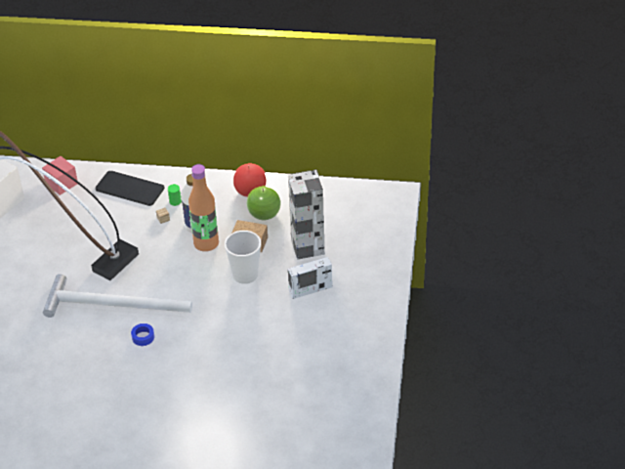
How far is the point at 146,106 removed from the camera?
369.2 cm

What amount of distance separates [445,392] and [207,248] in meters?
0.941

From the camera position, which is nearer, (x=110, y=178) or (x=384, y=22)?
(x=110, y=178)

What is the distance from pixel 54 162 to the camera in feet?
10.970

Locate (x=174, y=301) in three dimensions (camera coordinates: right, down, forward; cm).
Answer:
(-30.8, 14.9, 304.8)

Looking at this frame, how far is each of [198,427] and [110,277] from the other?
0.479 meters

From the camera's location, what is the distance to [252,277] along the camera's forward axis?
310.8 cm

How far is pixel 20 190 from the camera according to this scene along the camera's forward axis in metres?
3.312

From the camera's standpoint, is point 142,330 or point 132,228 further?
point 132,228

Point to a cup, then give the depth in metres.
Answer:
[243, 255], 3.037 metres

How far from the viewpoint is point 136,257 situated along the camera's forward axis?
3.185 m

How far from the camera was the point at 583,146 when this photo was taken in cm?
449.7

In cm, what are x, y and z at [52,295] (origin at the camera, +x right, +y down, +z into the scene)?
(-58.3, 13.7, 306.9)

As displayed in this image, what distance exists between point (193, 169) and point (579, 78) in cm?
211.1

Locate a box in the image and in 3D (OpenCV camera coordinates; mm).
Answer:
(307, 214), at (-12, -45, 3073)

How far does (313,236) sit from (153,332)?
429 millimetres

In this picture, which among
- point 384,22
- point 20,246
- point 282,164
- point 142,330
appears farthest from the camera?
point 384,22

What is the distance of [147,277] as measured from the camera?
3.139 metres

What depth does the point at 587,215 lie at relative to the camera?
426.3cm
